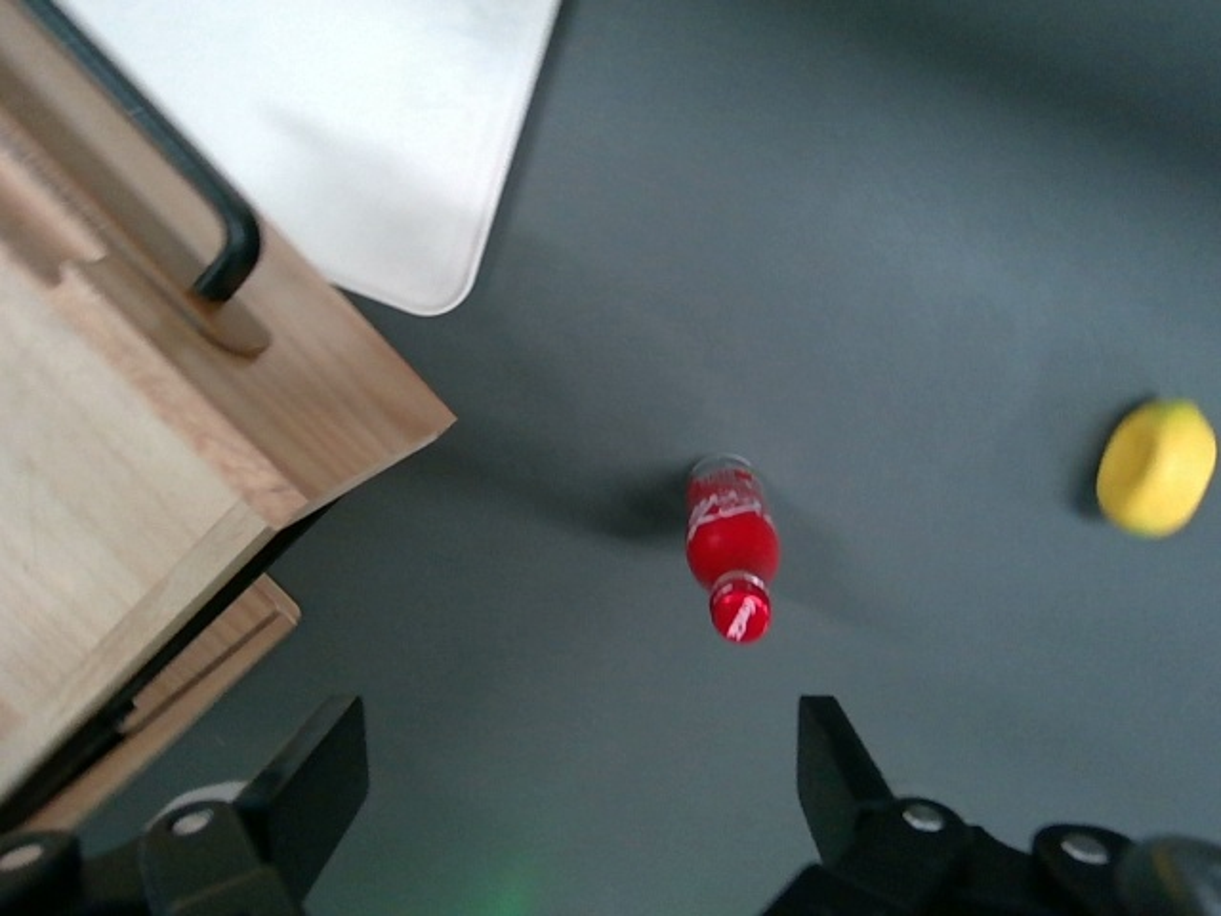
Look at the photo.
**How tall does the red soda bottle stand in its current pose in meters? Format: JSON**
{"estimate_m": 0.188}

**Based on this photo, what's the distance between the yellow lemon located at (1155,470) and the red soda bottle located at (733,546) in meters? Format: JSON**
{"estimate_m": 0.273}

